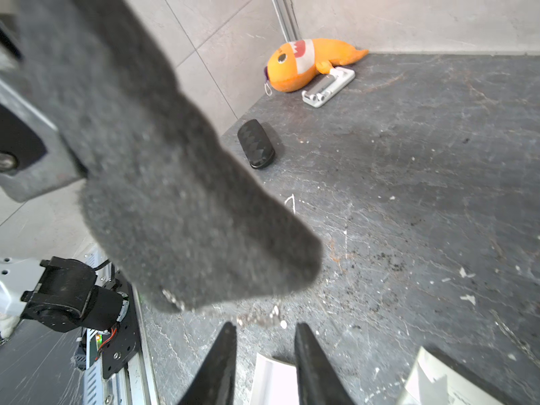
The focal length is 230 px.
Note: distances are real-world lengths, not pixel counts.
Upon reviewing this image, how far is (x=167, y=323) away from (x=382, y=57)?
2.106ft

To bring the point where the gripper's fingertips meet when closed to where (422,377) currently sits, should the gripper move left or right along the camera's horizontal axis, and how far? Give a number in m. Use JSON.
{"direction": "right", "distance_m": 0.126}

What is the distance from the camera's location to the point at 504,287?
0.712ft

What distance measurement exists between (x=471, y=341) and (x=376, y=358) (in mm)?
85

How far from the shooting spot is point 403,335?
9.08 inches

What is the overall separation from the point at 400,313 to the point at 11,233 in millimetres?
820

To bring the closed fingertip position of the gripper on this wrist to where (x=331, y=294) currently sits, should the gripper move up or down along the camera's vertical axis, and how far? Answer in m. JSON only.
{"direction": "down", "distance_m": 0.056}

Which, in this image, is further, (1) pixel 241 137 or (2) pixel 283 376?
(1) pixel 241 137

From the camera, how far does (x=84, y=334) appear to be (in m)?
0.417

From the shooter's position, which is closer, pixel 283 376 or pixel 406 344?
pixel 406 344

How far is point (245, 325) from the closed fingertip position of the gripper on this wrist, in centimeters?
24.3

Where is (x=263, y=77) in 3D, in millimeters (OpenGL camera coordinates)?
(-22, 372, -724)

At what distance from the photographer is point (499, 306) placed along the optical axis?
0.694 ft

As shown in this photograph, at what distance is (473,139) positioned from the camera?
1.006 feet

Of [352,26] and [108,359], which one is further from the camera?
[352,26]

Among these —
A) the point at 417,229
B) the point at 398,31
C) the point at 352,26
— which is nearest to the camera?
the point at 417,229

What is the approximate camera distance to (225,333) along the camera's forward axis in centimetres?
9.0

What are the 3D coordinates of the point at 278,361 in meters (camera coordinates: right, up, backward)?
(0.010, -0.176, -0.269)

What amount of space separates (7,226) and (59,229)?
92 mm

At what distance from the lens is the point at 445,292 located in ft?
0.769

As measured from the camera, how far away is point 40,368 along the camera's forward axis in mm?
453

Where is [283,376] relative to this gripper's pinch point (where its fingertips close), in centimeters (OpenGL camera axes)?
(1.1, -13.3, -16.4)

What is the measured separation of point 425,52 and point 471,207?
1.155 ft

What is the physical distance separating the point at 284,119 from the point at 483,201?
0.395 metres

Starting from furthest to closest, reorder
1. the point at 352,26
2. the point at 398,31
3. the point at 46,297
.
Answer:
the point at 352,26
the point at 398,31
the point at 46,297

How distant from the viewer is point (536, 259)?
0.713ft

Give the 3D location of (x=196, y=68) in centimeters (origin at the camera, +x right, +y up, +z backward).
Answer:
(-20.1, 34.2, -61.9)
